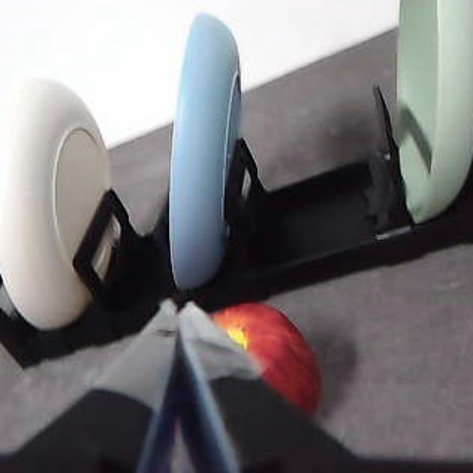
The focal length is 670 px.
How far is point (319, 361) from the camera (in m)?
0.405
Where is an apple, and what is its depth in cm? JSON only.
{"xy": [276, 355], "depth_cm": 34.2}
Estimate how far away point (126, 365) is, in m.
0.104
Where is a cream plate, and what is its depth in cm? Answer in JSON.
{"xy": [45, 205], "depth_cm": 46.0}
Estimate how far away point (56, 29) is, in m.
0.820
